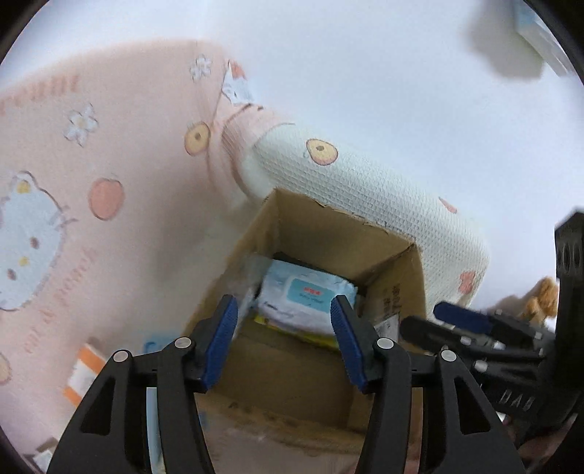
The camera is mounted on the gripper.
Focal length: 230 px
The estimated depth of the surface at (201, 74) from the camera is 12.9 inches.
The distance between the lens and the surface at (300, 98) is 15.2 inches.
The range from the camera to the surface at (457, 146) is 13.1 inches.
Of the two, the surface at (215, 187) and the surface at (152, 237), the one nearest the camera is the surface at (152, 237).
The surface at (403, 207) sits 13.2 inches from the camera.
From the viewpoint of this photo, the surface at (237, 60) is 14.1 inches away.
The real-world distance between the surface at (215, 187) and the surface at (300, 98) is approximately 10.1 inches.
